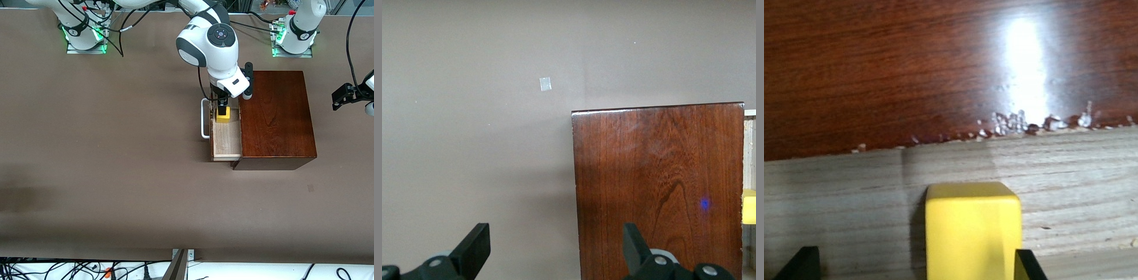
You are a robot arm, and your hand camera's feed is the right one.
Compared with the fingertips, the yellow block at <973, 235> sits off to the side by 0.027 meters to the right.
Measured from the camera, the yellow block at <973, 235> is 0.167 meters away.
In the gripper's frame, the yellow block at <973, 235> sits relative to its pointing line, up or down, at 0.010 meters up.
